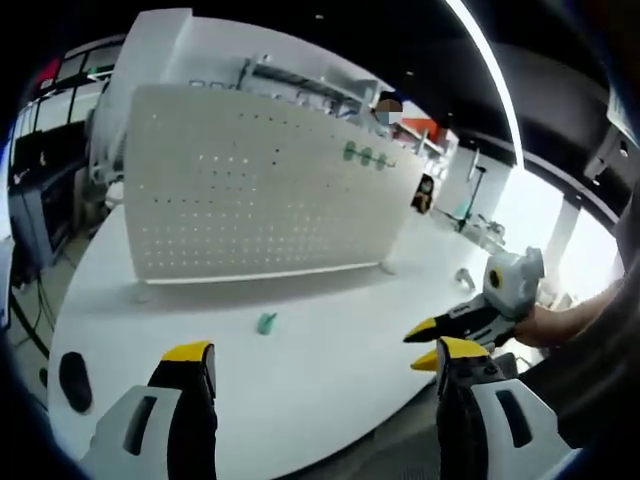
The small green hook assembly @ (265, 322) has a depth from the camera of 0.352 m.
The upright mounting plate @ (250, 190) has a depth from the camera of 0.357 m.
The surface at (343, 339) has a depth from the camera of 0.381 m.
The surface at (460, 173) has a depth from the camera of 4.285 m.
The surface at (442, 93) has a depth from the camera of 2.519 m.
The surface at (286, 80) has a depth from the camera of 2.014 m.
